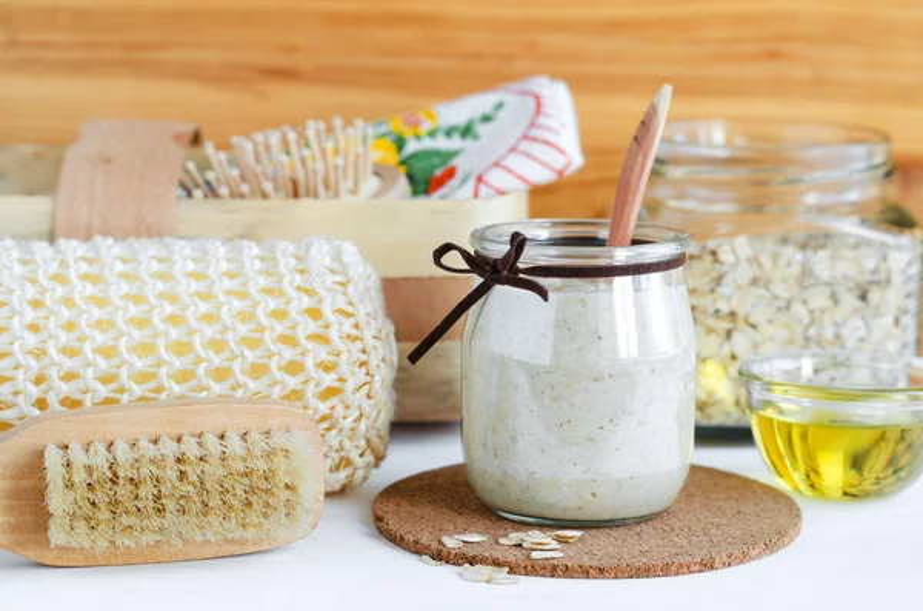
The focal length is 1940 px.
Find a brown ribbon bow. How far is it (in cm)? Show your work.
Position in the image: (519, 280)
Edge pixels: (414, 348), (685, 256)
Size in pixels = √((685 - 414)² + (348 - 256)²) = 286 px
Physical size ≈ 7.9 cm
Distance from the camera = focal length · physical size / size in pixels = 1940 · 7.9 / 286 = 53.6 cm
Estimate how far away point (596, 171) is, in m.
0.78
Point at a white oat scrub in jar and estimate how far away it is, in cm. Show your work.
Position in the image: (579, 374)
Edge pixels: (576, 522), (579, 220)
Size in pixels = √((579 - 576)² + (522 - 220)²) = 302 px
Physical size ≈ 8.4 cm
Distance from the camera = focal length · physical size / size in pixels = 1940 · 8.4 / 302 = 54.0 cm
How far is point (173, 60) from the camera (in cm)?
75.5
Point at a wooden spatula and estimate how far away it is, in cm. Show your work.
Position in the image: (637, 170)
Edge pixels: (614, 245), (665, 85)
Size in pixels = √((665 - 614)² + (245 - 85)²) = 168 px
Physical size ≈ 4.7 cm
Distance from the camera = focal length · physical size / size in pixels = 1940 · 4.7 / 168 = 54.3 cm
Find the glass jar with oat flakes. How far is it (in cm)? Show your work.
Position in the image: (783, 247)
Edge pixels: (749, 123), (814, 345)
Size in pixels = √((814 - 749)² + (345 - 123)²) = 231 px
Physical size ≈ 7.6 cm
Distance from the camera = focal length · physical size / size in pixels = 1940 · 7.6 / 231 = 63.8 cm
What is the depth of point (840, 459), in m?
0.57
